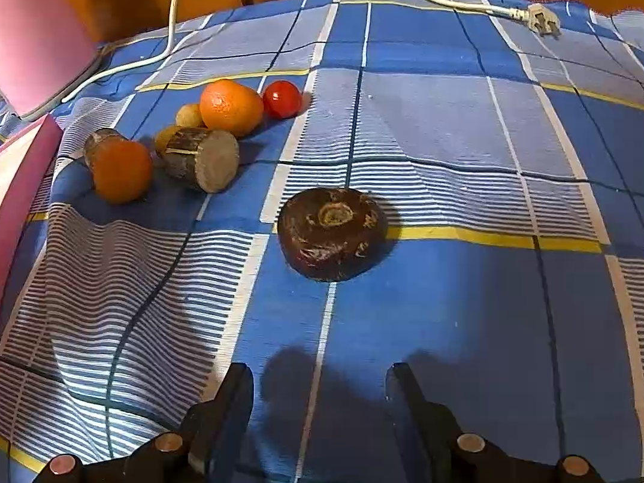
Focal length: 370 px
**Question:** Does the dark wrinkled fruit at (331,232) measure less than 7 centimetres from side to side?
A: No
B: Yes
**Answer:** B

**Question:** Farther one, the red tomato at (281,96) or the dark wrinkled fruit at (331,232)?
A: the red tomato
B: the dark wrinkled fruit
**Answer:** A

